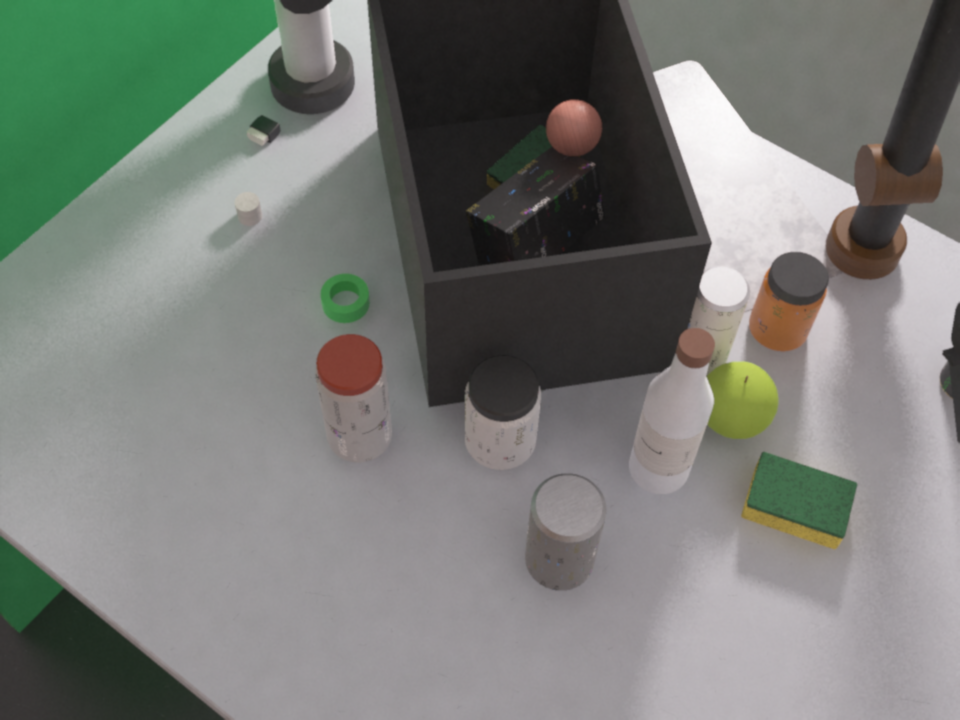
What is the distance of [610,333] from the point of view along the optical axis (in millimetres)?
1213

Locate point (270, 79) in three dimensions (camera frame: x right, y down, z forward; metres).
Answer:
(-0.245, -0.329, 1.463)

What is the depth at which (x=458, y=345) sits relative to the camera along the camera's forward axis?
46.49 inches

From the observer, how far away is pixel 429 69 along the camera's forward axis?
1385 mm

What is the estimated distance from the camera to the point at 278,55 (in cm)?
147.8

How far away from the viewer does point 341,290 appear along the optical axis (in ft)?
4.408

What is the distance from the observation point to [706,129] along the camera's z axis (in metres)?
1.473

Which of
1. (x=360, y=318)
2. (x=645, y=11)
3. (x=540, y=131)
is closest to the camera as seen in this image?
(x=360, y=318)

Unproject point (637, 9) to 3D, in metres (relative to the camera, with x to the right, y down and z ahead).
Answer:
(0.248, -0.551, 1.964)

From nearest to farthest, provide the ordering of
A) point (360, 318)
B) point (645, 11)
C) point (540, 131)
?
point (360, 318)
point (540, 131)
point (645, 11)

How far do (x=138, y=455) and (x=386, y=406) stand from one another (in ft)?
0.858

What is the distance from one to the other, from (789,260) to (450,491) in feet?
1.345

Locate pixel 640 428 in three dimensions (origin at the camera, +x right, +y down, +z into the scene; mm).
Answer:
(150, 64, 1164)

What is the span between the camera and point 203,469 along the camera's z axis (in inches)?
48.51

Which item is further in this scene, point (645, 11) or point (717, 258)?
point (645, 11)

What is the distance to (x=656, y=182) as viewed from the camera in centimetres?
122.8

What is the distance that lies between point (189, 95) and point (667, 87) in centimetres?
61.3

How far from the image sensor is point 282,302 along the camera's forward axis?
1.337 meters

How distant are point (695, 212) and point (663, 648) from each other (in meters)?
0.399

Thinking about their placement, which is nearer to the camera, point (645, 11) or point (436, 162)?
point (436, 162)

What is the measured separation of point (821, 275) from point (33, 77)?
0.870 m

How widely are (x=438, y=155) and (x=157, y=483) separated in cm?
49.7

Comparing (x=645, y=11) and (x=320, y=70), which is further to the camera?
(x=645, y=11)
